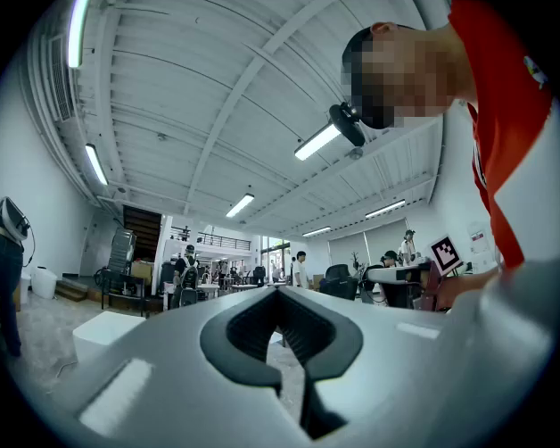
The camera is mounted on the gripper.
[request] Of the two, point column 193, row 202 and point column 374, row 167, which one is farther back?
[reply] point column 193, row 202
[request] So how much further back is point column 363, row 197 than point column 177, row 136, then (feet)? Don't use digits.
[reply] six feet
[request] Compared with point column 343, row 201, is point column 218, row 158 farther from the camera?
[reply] no
